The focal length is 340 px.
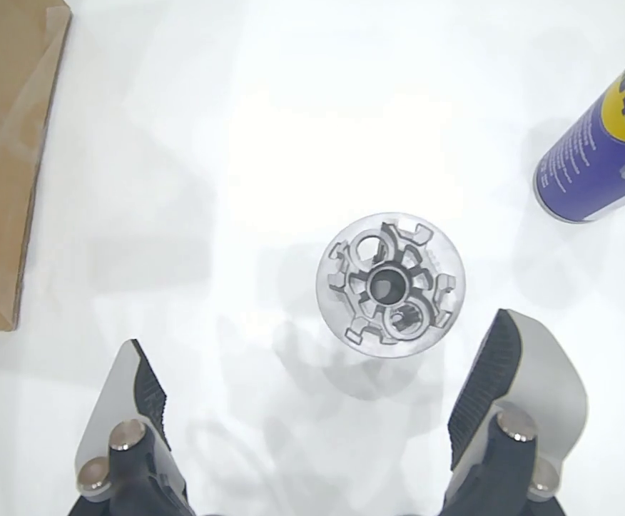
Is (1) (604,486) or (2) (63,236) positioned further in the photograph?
(2) (63,236)

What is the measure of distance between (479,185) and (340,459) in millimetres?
175

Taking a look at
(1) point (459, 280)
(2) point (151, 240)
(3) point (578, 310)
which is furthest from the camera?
(2) point (151, 240)

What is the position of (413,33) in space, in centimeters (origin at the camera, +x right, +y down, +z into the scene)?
(6.1, -13.6, 22.2)

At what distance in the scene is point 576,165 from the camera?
0.15m

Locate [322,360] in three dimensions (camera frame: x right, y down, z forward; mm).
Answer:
(4, 62, 194)

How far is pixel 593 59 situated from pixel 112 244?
0.32m

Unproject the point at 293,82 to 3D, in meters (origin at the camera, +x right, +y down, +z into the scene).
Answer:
(-0.013, -0.107, 0.230)

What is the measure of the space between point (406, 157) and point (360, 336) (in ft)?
0.40

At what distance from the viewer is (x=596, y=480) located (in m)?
0.16

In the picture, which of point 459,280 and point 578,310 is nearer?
point 459,280

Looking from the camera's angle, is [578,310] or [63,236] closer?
[578,310]

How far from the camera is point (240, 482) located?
0.614ft

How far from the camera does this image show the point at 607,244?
0.18m

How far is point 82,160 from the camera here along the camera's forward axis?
24.7 centimetres

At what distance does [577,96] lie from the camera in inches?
7.81

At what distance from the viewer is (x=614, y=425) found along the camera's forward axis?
0.16 m

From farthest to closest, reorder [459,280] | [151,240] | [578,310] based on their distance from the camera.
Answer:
[151,240] → [578,310] → [459,280]

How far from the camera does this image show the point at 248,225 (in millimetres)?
218

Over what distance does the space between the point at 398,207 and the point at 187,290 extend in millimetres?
137

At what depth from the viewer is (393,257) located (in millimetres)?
143

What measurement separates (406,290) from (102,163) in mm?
221
